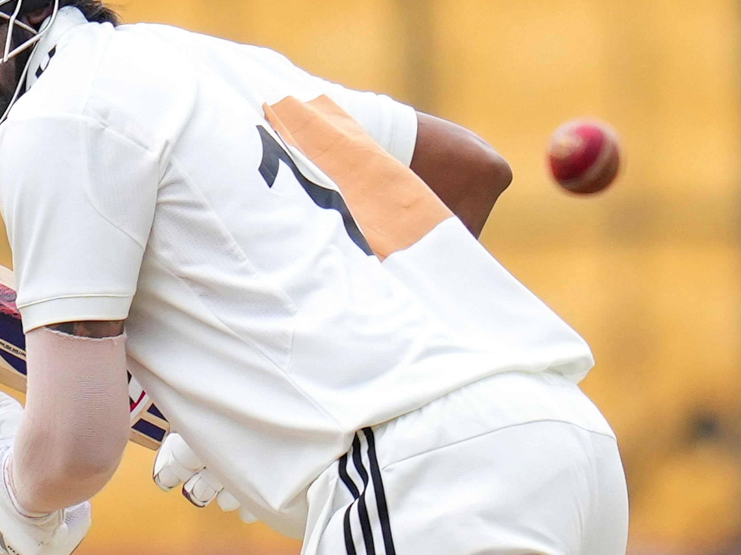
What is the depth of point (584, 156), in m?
16.381
